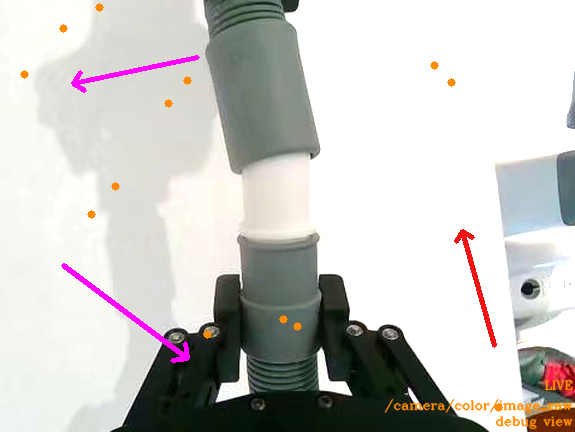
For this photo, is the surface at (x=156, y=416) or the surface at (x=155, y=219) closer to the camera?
The surface at (x=156, y=416).
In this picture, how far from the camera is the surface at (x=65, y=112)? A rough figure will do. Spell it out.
Two hundred forty-three millimetres.
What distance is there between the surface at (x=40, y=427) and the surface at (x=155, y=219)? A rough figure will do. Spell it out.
One hundred twenty-one millimetres.
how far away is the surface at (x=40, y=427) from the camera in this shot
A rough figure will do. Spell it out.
Two hundred twenty-eight millimetres.
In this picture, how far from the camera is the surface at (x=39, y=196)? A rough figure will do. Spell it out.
Two hundred thirty-seven millimetres.
